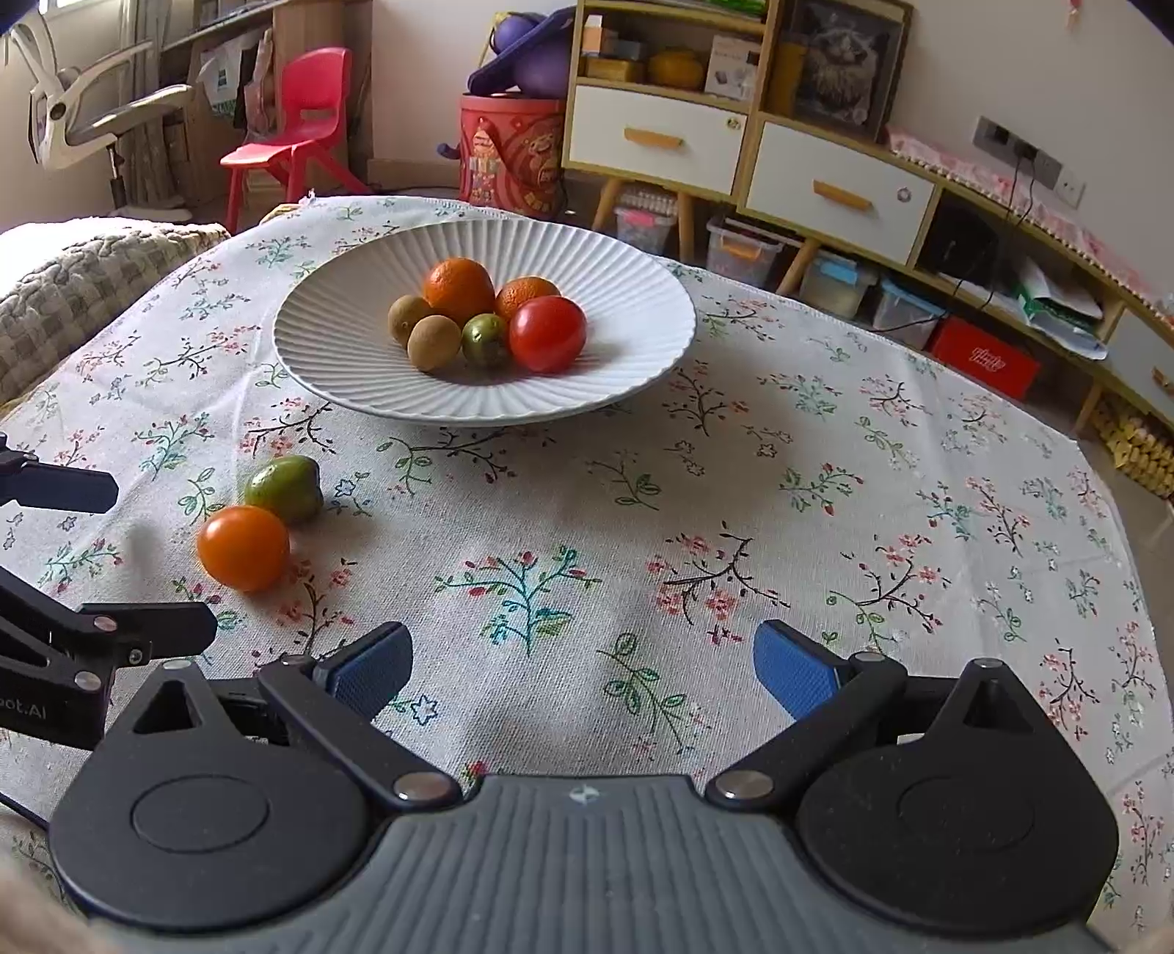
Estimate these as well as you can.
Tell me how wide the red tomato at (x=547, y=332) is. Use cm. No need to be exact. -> 4 centimetres
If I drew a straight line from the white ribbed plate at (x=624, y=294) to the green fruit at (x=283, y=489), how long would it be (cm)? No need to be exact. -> 20 centimetres
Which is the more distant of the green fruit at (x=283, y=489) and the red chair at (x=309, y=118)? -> the red chair
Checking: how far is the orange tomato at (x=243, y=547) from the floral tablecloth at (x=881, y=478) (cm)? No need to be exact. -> 29 centimetres
